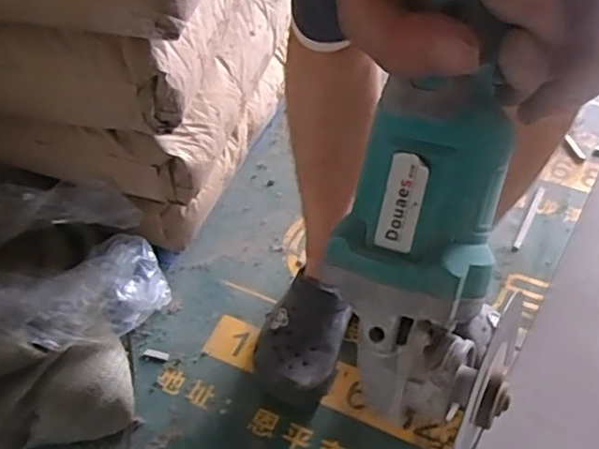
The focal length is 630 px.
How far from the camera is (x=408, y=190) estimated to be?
0.270m

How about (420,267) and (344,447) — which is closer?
(420,267)

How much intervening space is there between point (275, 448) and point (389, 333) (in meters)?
0.558

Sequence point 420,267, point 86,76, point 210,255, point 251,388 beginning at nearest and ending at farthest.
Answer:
1. point 420,267
2. point 86,76
3. point 251,388
4. point 210,255

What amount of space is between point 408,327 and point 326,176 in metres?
0.440

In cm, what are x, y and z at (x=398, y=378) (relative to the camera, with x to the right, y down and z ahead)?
(4.4, 6.8, 27.5)

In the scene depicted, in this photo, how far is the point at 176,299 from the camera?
0.915m

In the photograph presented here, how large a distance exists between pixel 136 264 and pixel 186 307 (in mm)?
122

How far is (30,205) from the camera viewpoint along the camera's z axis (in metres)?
0.838

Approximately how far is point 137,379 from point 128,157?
0.966 ft

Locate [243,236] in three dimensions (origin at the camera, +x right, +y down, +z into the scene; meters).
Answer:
(-0.089, 0.021, 0.974)

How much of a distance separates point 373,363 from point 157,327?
653 millimetres

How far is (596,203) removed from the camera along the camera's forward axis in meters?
0.402

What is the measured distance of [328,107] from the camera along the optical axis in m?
0.650

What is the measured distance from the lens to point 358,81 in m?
0.648

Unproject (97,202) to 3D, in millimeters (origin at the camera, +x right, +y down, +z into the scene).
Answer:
(-268, -27, 826)

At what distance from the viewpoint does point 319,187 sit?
72.3cm

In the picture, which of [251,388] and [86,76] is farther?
[251,388]

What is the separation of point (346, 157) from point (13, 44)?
37.9 centimetres

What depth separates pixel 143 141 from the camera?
0.786 m

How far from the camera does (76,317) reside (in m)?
0.772

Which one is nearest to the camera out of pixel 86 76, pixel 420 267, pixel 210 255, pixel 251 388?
pixel 420 267
